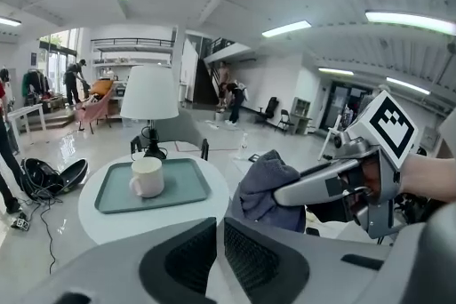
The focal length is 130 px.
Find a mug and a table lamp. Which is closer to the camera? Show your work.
Mug: at (147, 177), depth ≈ 33.0 cm
Table lamp: at (149, 104), depth ≈ 37.8 cm
Depths: 33.0 < 37.8
Answer: mug
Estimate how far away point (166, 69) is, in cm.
38.9
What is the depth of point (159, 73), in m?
0.373
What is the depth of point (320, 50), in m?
2.669
